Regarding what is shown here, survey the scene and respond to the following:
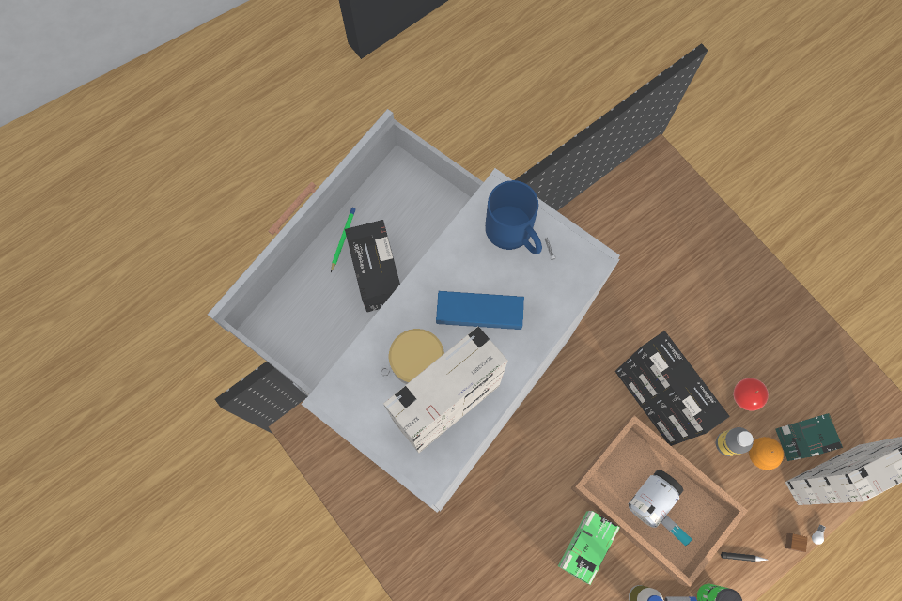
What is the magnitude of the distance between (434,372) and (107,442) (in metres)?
2.079

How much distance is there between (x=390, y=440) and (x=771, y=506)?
98.2 centimetres

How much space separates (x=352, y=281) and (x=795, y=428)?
99.2cm

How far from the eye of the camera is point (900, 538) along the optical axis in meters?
2.655

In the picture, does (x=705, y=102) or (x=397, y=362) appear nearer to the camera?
(x=397, y=362)

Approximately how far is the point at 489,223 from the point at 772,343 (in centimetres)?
93.2

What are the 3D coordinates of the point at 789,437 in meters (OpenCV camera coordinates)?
(0.729, 0.294, 1.745)

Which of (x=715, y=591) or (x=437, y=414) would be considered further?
(x=715, y=591)

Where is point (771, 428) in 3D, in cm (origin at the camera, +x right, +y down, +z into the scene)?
(71.6, 28.6, 180.7)

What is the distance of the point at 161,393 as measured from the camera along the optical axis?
2785 mm

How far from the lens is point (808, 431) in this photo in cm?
167.7

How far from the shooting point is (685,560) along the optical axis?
5.676ft

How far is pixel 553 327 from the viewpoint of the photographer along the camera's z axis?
4.184 ft

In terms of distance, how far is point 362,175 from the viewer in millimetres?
1431

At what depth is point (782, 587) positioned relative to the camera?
261.5 centimetres

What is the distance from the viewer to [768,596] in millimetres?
2608

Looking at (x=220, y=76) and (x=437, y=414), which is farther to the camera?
(x=220, y=76)

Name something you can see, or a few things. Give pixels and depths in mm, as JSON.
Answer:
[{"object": "can", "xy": [413, 353], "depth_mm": 1229}, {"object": "battery", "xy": [676, 531], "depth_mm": 1726}]
